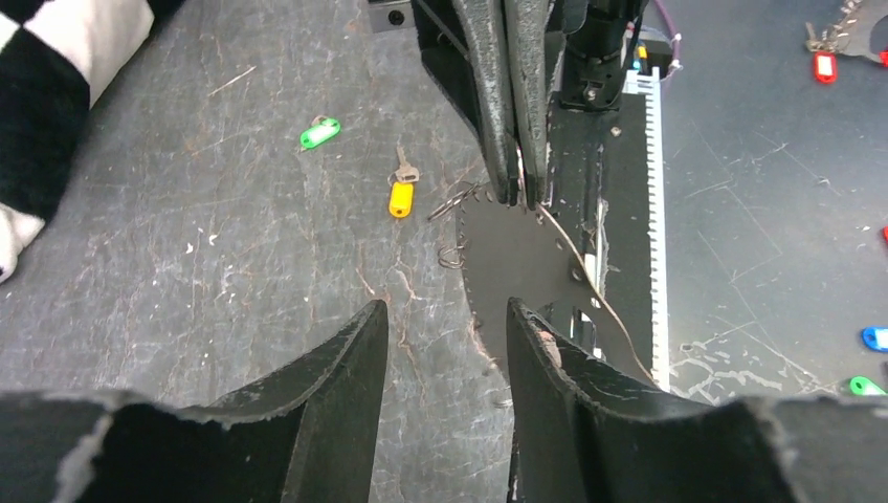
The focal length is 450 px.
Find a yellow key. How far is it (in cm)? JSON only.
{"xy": [402, 189], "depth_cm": 48.5}
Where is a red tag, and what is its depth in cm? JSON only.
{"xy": [824, 58], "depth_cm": 55.0}
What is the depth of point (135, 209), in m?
0.487
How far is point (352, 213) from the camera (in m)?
0.479
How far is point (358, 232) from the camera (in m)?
0.469
